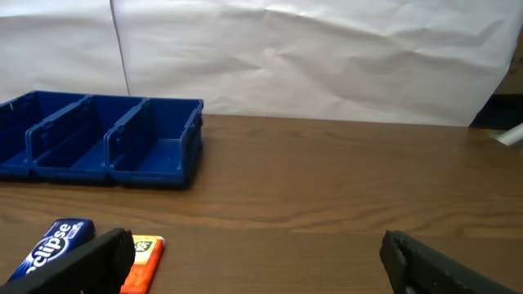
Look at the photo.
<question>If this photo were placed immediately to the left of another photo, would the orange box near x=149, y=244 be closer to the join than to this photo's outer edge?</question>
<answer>no</answer>
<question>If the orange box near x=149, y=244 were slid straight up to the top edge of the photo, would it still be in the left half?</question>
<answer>yes</answer>
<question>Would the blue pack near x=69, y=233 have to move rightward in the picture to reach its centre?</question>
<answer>yes</answer>
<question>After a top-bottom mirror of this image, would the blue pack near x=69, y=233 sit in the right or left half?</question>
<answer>left</answer>
